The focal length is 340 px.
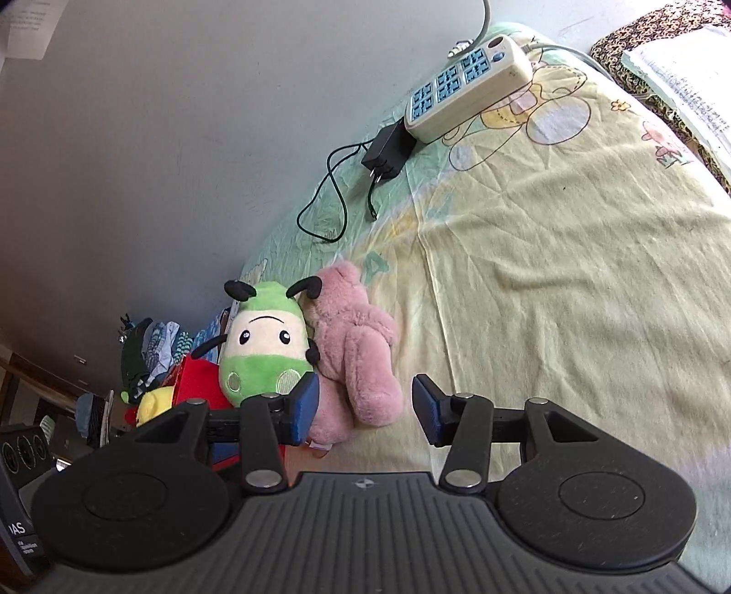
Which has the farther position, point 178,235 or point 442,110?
point 178,235

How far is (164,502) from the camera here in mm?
43

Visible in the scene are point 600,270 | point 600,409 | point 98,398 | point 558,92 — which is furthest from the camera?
point 98,398

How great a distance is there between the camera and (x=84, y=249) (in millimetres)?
756

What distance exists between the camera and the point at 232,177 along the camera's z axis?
0.621 metres

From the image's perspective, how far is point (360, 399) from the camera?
0.229m

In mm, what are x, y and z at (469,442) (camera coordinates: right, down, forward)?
(23, 33, 70)

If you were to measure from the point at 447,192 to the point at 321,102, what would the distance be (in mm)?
334

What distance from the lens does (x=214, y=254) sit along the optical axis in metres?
0.796

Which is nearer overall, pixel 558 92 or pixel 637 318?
pixel 637 318

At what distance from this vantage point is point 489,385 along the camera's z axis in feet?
0.645

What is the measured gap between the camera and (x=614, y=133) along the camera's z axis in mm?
179

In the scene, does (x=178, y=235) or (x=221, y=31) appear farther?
(x=178, y=235)

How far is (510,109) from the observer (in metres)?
0.282

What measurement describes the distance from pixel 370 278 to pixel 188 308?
85.5 centimetres

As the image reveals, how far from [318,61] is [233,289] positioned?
408 millimetres

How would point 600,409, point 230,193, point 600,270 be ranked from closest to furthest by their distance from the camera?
point 600,409
point 600,270
point 230,193

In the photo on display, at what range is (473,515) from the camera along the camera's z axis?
0.046 metres

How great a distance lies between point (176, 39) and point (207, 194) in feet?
1.131

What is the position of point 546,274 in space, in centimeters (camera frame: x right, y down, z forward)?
(11.4, -1.4, 19.5)

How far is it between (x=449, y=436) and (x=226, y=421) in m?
0.065

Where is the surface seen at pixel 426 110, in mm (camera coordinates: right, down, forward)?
(68, -213, 345)

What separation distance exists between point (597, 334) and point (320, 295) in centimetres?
22.0
